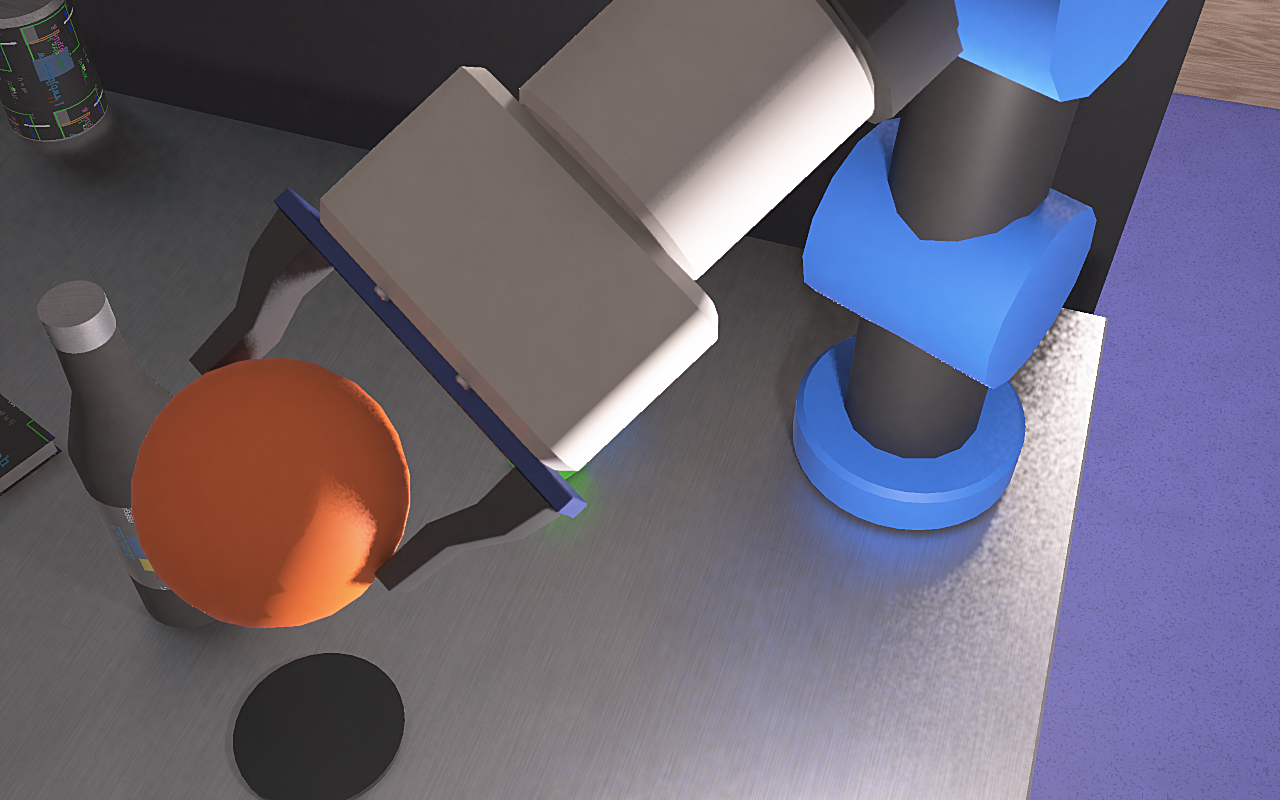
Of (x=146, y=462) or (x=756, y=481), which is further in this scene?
(x=756, y=481)

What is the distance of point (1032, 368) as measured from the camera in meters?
0.914

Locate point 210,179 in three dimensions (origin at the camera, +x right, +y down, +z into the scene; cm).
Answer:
(-32.1, -16.5, 103.7)

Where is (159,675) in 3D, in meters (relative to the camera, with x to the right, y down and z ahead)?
(-0.265, 0.152, 0.766)

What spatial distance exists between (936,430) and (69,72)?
68.8cm

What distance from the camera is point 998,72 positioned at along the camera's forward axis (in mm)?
388

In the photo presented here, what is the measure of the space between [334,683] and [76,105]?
1.779ft

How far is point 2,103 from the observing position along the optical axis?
3.435 feet

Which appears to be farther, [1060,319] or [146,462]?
[1060,319]

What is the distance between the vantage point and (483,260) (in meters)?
0.370

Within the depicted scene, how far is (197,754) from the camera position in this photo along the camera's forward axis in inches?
28.95

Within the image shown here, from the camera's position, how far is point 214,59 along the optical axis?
1300mm

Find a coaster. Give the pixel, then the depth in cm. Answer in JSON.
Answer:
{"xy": [319, 729], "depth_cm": 74.0}

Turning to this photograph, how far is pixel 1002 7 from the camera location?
35.5 centimetres

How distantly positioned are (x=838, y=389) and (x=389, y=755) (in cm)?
34.3

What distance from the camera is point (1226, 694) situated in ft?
5.304

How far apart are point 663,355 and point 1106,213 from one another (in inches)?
32.76

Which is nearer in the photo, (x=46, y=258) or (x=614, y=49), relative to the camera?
(x=614, y=49)
